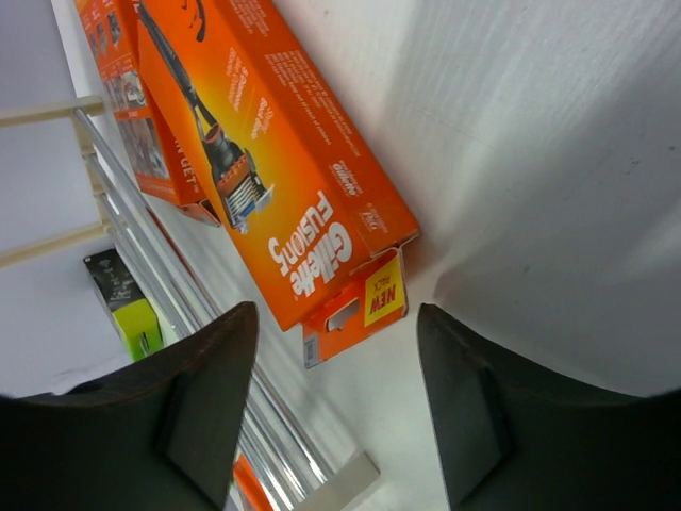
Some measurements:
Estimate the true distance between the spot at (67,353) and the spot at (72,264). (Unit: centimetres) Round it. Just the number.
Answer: 26
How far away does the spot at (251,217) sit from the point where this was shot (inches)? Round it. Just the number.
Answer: 8
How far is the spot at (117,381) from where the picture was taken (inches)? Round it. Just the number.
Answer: 3
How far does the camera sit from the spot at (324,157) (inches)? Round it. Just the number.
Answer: 6
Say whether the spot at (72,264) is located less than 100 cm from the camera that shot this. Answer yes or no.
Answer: yes
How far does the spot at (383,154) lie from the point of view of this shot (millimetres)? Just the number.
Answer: 148
